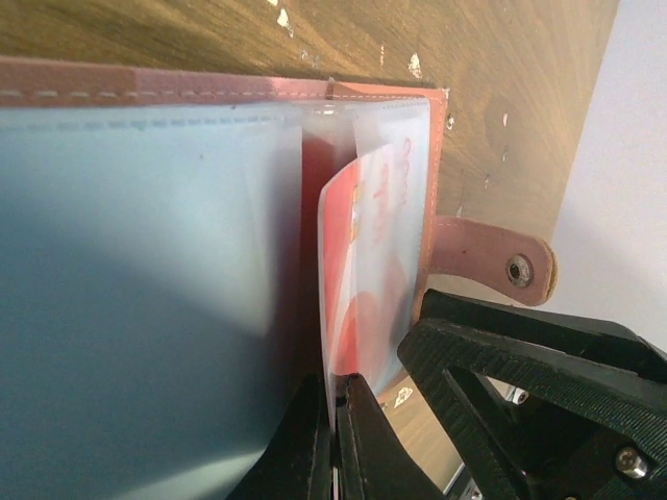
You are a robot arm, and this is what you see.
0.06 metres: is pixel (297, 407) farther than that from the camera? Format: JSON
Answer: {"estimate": true}
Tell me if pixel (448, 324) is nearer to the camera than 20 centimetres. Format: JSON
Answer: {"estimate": true}
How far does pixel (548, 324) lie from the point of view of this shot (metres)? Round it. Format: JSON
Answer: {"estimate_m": 0.14}
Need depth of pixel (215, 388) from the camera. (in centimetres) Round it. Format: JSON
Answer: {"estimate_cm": 7}
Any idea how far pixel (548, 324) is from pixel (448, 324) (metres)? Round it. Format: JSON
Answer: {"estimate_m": 0.04}
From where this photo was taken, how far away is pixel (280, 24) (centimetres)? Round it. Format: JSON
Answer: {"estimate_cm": 7}
